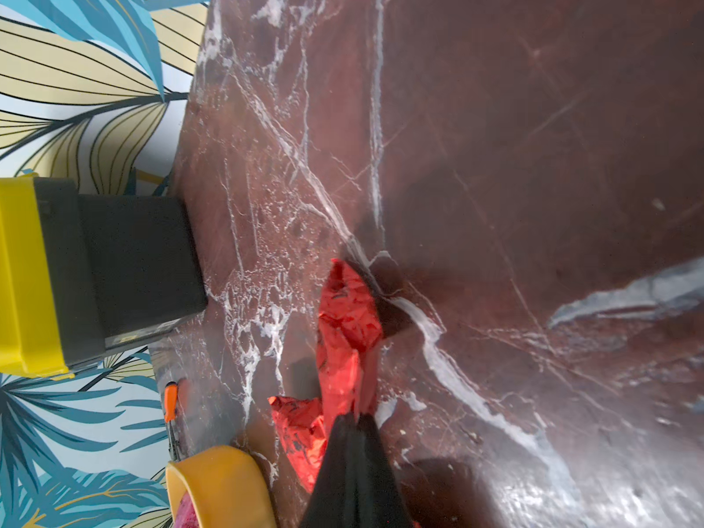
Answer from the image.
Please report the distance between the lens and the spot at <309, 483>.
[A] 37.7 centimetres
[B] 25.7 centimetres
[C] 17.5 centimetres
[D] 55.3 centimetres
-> C
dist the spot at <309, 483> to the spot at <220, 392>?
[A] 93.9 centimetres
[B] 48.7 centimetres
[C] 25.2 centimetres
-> C
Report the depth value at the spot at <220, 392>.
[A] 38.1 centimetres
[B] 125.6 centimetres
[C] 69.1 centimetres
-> A
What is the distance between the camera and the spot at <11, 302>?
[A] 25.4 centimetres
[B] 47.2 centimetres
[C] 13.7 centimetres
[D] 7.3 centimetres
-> A
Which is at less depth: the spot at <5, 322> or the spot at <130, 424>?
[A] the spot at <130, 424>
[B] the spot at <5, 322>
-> B
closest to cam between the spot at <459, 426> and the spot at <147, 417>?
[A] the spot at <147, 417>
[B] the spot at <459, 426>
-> B
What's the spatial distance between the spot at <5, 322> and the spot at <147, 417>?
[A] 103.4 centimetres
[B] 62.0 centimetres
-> B
